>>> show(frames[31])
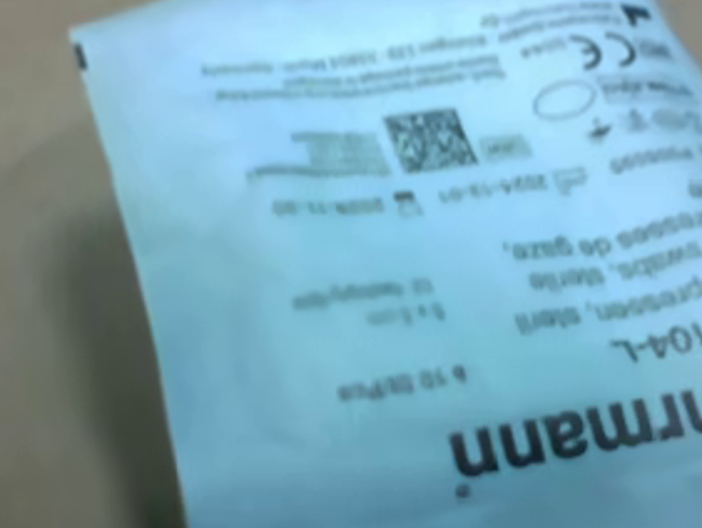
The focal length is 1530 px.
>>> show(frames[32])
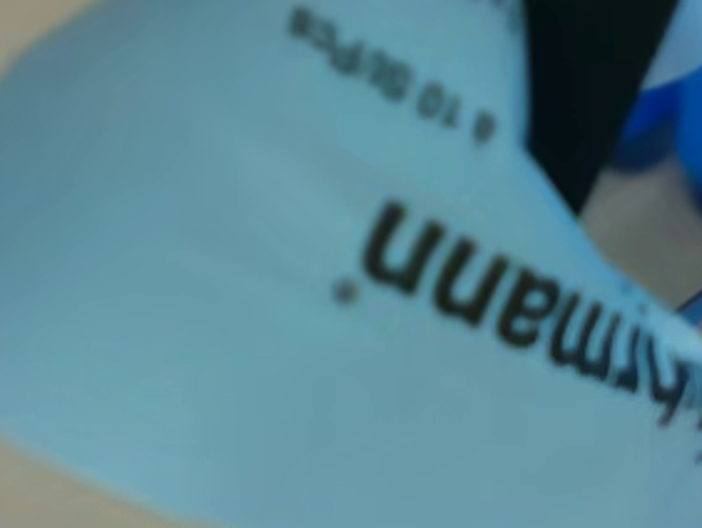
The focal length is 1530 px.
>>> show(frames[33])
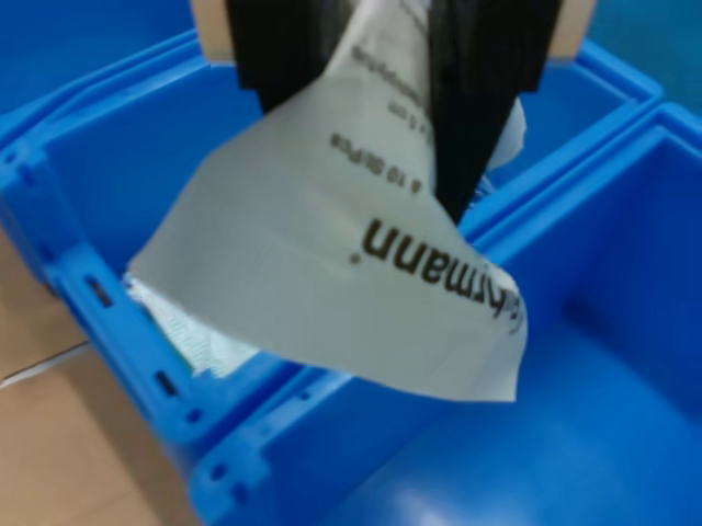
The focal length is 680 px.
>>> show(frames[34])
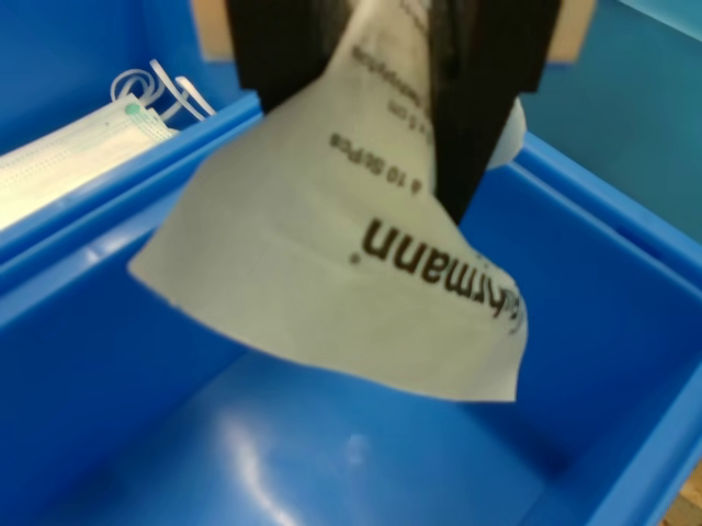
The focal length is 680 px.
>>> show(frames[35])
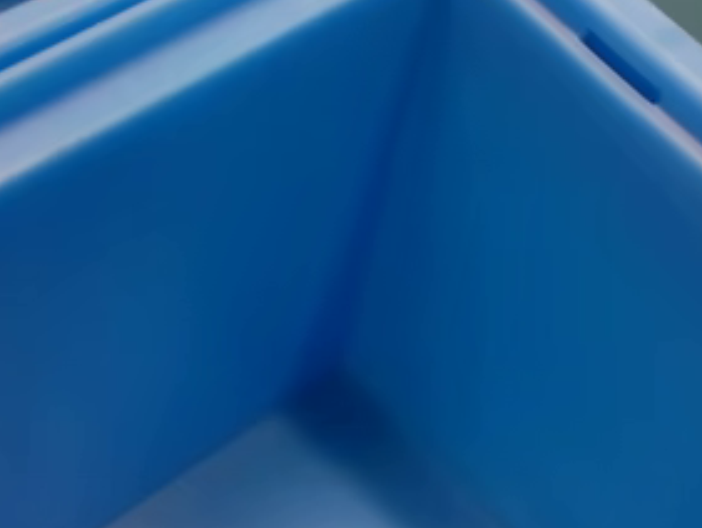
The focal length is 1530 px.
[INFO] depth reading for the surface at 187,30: 20.2 centimeters.
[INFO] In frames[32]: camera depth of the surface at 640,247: 31.7 centimeters.
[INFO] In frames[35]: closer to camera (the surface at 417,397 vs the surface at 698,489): The surface at 698,489.
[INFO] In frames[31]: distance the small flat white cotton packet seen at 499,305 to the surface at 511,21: 4.0 centimeters.
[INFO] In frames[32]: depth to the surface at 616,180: 32.9 centimeters.
